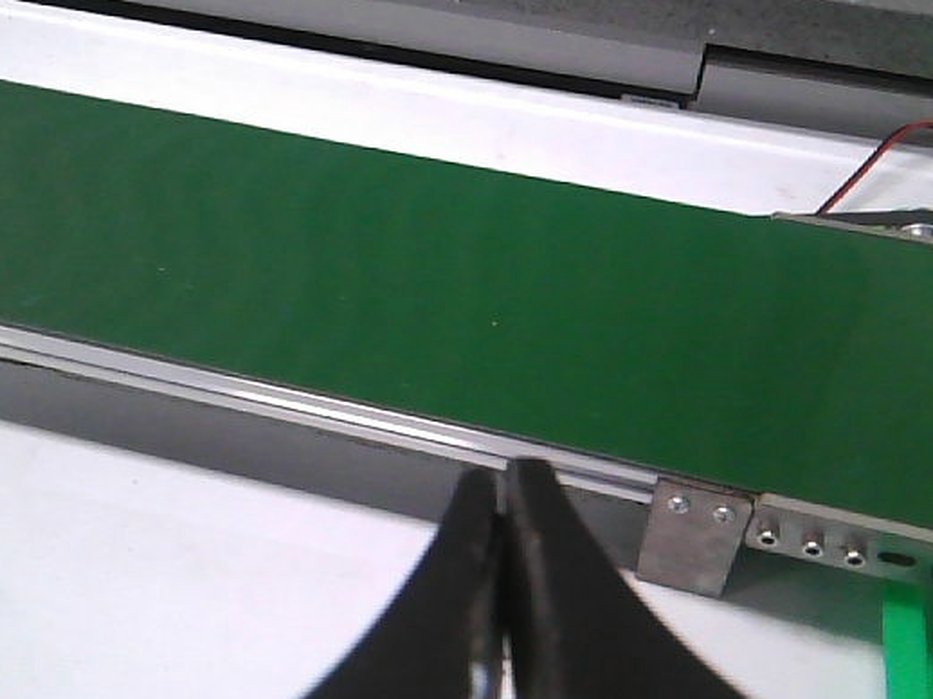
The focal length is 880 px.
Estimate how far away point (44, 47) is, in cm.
61.7
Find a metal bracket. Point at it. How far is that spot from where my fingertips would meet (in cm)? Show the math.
Where the fingertips would meet: pixel (519, 534), depth ≈ 11.7 cm
Metal bracket: pixel (696, 523), depth ≈ 31.6 cm
Forward = object depth - fingertip depth = 31.6 - 11.7 = 19.9 cm
Right of the fingertips ≈ 6.8 cm
Down from the fingertips ≈ 5.1 cm
Straight-line distance = √(forward² + right² + down²) = √(19.9² + 6.8² + 5.1²) = 21.6 cm
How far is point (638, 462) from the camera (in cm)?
31.1
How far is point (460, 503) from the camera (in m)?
0.100
